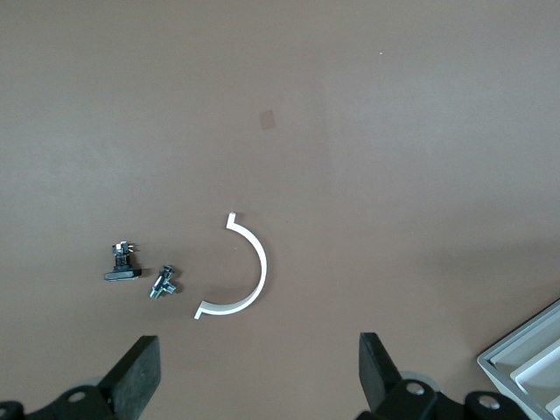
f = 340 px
The camera depth at the point at (336,25) is 54.4 cm.
The camera depth at the point at (432,112) is 56.0 cm.
The camera depth at the point at (103,201) is 58.0 cm.
The camera depth at the point at (407,232) is 58.4 cm.
The camera depth at the point at (16,302) is 60.2 cm.
The camera depth at the point at (399,396) is 10.1 cm.
Relative to the camera, the point at (533,379) sits at a depth of 55.8 cm.
Taking depth into account, the point at (16,302) and the point at (407,232) are 70.4 cm apart.
